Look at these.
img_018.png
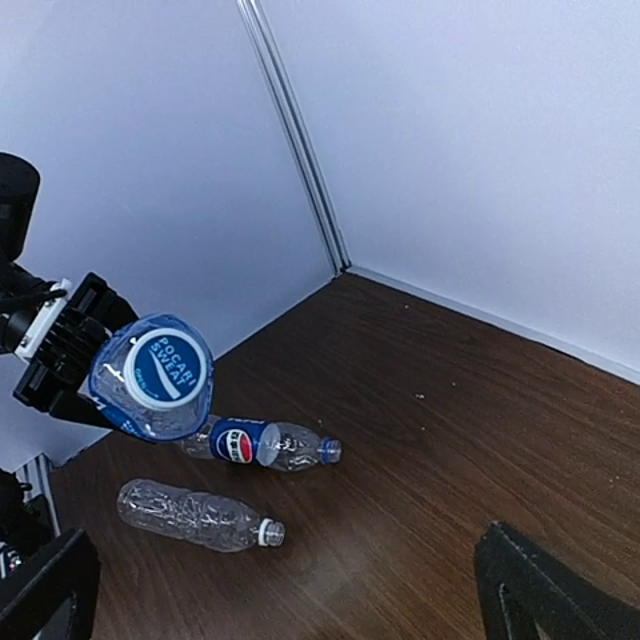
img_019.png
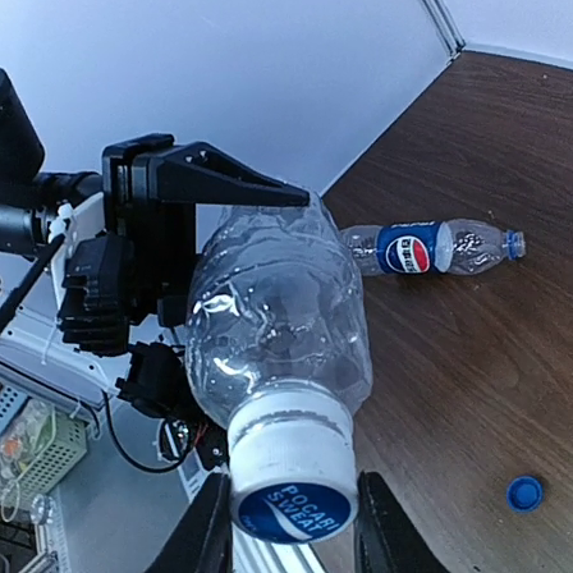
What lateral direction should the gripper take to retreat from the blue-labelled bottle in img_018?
Right.
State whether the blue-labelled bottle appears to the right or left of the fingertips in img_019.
Right.
